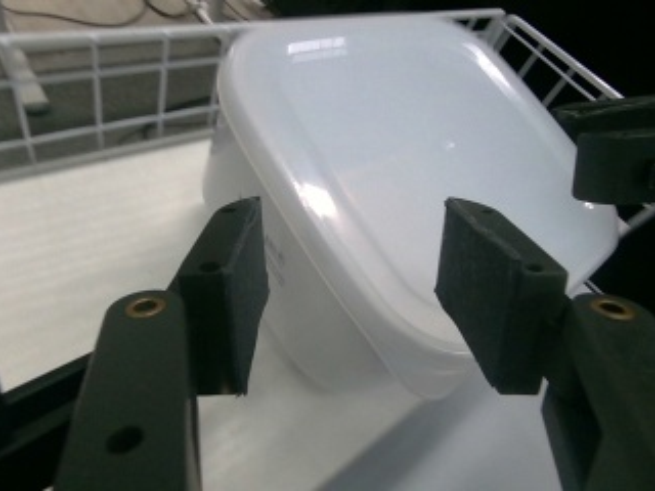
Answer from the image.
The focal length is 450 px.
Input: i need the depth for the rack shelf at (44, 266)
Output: Approximately 351 millimeters
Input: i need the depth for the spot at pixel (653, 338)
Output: Approximately 67 millimeters
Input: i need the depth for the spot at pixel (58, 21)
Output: Approximately 1473 millimeters
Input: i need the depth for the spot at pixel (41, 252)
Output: Approximately 357 millimeters
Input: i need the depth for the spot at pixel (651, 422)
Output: Approximately 52 millimeters
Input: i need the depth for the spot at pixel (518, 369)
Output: Approximately 84 millimeters
